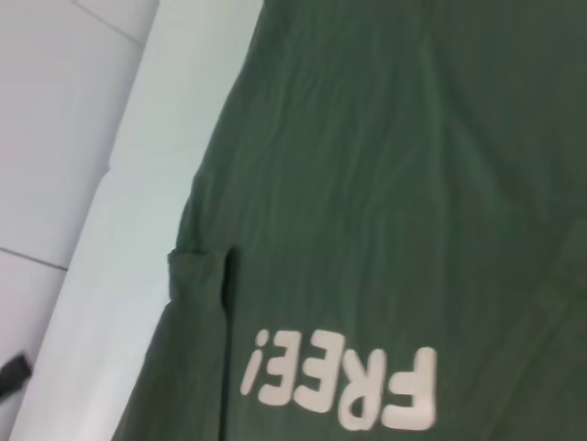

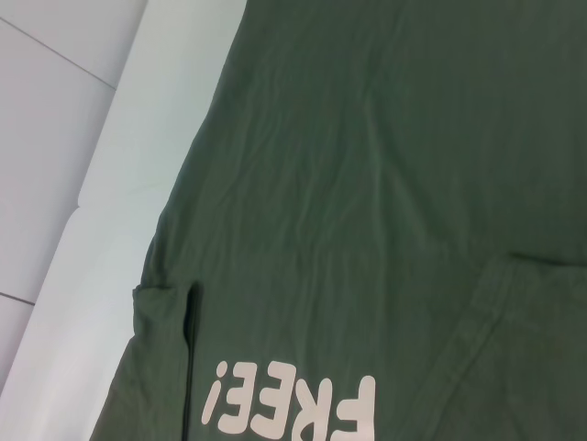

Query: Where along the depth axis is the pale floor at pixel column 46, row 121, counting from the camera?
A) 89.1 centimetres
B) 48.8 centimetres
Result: A)
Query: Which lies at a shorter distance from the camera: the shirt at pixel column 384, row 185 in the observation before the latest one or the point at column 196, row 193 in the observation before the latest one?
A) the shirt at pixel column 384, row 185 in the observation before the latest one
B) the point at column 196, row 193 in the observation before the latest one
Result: A)
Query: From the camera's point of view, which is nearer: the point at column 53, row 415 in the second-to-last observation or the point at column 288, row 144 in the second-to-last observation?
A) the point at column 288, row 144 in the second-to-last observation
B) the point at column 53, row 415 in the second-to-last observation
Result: A)
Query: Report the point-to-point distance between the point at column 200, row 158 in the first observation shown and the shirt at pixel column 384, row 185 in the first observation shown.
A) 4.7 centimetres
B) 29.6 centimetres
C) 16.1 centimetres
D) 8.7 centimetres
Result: B)
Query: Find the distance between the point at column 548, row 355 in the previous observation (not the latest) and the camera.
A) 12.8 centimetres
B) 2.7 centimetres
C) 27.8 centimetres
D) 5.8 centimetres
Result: C)
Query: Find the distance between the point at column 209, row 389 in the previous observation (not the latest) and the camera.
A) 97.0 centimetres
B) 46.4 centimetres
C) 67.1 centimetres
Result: B)
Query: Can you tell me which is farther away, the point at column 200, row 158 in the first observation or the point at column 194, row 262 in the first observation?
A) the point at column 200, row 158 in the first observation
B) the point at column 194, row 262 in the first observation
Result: A)
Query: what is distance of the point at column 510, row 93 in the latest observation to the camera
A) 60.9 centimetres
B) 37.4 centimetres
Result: B)
